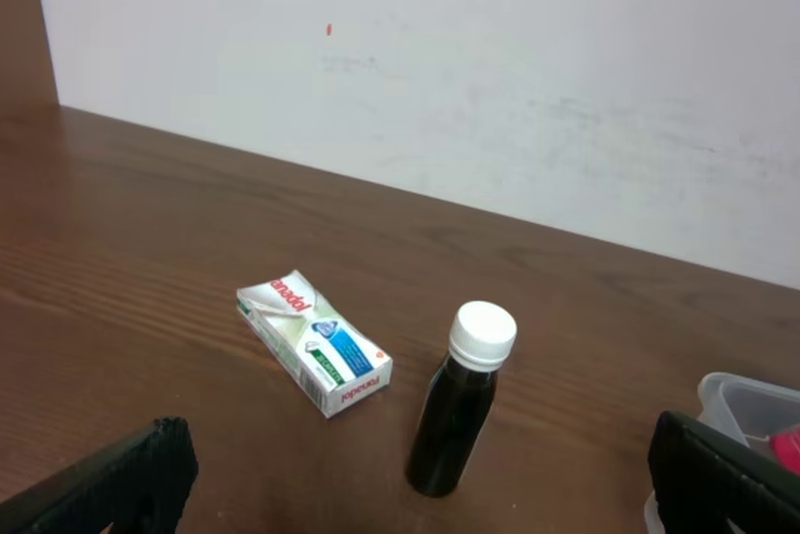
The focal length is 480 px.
<question>From the camera's viewpoint, on which side of the smooth white Panadol packet @ (337, 364) is the white cap @ (485, 325) not located: left or right?
(A) right
(B) left</question>
<answer>(B) left</answer>
<question>Which side of the smooth white Panadol packet @ (337, 364) is its near side to the gripper, left or right, as the camera sees it?
(A) right
(B) left</question>
<answer>(A) right</answer>
